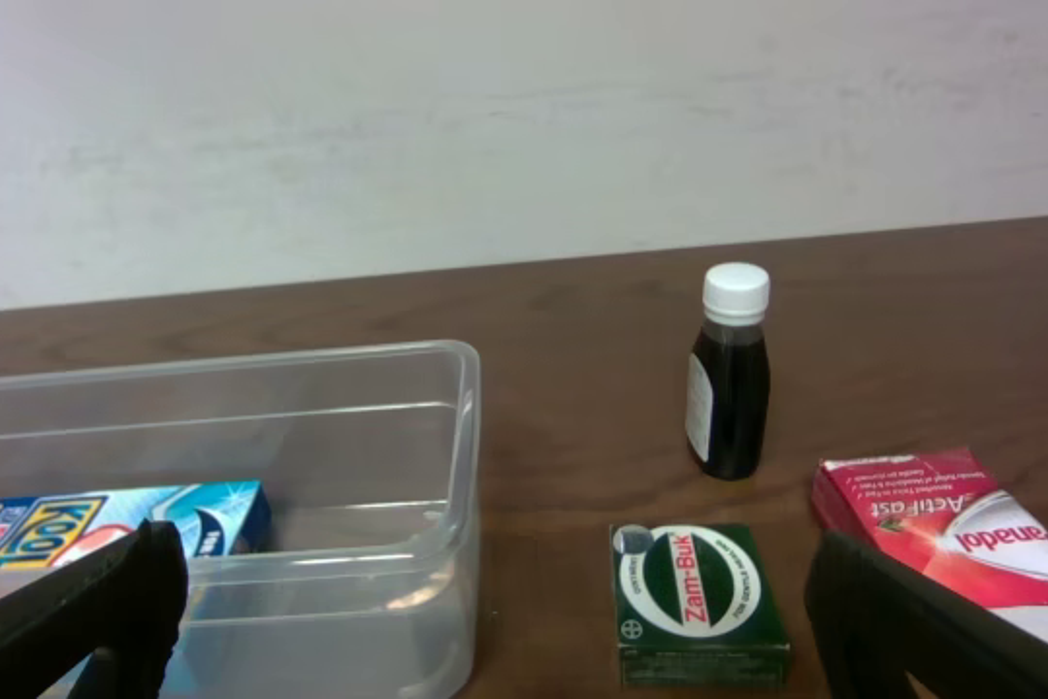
Query: For someone standing in front of the camera and facing it, is the container at (330, 618) to their right or left?
[A] left [B] right
Result: B
Query: Would the NumPy slice img[:, img.shape[1] // 2:] include the part of the container at (330, 618)?
[A] no [B] yes
Result: A
Query: With the least rotation, the arm should get the white cap at (736, 280) off the edge of the image. Should the camera yaw left or right?
[A] right [B] left
Result: B
Query: If the red box at (920, 503) is the target, which direction of camera turn would correct the aim, right or left?
[A] left [B] right
Result: B
Query: Swinging the camera right or left would put the green Zam-Buk box at (701, 633) farther from the centre of view. Which is it?
[A] left [B] right
Result: A
Query: For someone behind the camera facing the same way, is the white cap at (736, 280) on their left-hand side?
[A] yes [B] no
Result: B
